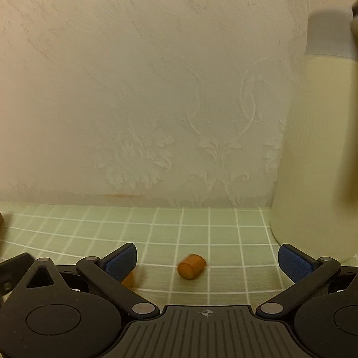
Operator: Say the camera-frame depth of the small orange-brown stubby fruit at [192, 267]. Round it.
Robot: 21cm
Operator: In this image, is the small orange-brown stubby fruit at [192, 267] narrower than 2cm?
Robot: no
